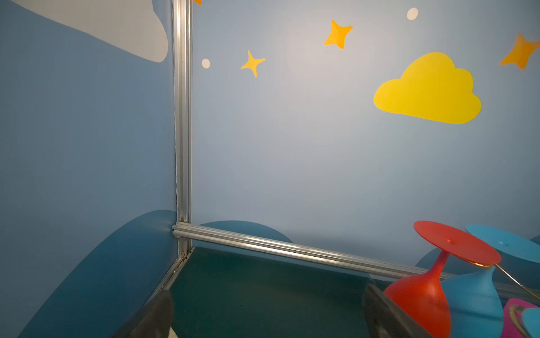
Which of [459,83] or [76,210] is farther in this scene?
[459,83]

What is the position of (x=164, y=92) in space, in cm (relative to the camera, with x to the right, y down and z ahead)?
(-24.4, -21.3, 45.6)

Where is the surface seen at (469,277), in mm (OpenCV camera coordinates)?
(280, 114, 260)

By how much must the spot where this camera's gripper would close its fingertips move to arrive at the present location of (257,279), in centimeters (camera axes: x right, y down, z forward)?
(-2.2, 19.2, 45.0)

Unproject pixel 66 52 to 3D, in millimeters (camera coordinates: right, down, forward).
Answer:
(-264, -169, 253)

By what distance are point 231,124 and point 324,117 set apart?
243mm

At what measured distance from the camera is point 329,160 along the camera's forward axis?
51.8 centimetres

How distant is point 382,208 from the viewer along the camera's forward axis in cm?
55.3

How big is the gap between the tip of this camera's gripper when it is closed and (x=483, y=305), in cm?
33.3

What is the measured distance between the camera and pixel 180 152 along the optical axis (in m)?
0.525

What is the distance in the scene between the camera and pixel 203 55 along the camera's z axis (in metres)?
0.455

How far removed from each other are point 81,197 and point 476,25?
2.677ft

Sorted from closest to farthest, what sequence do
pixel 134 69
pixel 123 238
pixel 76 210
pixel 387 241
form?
pixel 76 210, pixel 134 69, pixel 123 238, pixel 387 241

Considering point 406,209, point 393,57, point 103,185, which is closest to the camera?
point 103,185

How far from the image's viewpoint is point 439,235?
0.219 meters

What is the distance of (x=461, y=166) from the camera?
49.8 centimetres

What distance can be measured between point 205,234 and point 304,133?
0.393 m

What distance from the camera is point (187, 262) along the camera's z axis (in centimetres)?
55.7

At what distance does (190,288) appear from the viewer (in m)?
0.489

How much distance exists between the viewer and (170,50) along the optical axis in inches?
17.56

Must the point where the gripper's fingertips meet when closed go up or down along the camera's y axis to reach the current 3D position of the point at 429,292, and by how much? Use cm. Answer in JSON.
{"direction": "down", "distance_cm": 6.3}

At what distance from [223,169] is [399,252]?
59.5 centimetres

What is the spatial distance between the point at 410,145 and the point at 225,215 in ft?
1.793

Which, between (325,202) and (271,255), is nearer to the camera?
(325,202)

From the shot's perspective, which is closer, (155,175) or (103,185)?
(103,185)

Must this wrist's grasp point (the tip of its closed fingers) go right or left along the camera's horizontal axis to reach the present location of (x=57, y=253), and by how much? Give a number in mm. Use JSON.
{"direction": "left", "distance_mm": 311}

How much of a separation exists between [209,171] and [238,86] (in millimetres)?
228
